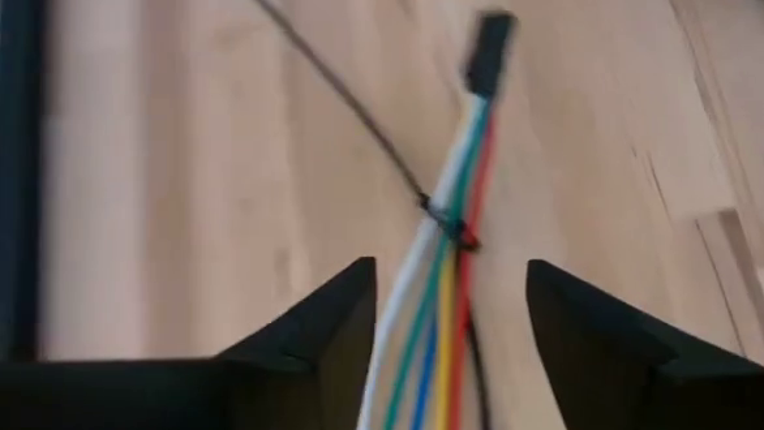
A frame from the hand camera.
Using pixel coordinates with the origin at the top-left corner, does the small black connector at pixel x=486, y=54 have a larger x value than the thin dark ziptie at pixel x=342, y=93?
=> yes
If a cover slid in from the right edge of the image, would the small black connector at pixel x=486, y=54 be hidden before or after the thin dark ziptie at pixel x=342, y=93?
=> before
